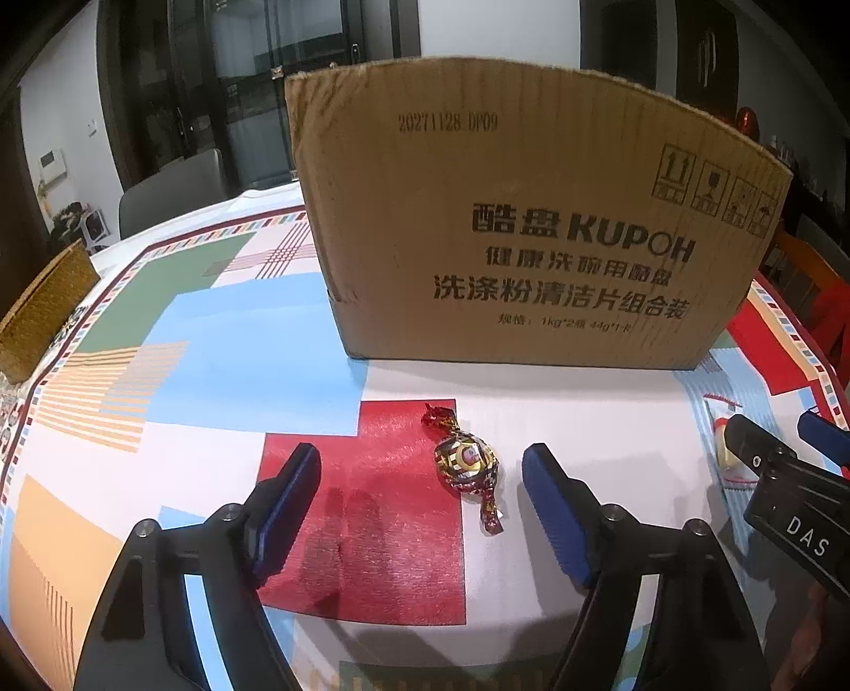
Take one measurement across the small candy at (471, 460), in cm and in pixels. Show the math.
Physical span ≈ 2.3 cm
Edges: (445, 483), (489, 446)
Span in the image = √((489 - 445)² + (483 - 446)²) = 57 px
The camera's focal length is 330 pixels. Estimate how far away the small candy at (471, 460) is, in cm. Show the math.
Depth = focal length · physical span / span in the image = 330 · 2.3 / 57 = 13.3 cm
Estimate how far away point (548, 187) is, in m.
0.10
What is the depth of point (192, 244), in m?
0.36
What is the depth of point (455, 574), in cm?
10.8
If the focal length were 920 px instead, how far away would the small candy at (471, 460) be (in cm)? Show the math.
Depth = focal length · physical span / span in the image = 920 · 2.3 / 57 = 37.1 cm
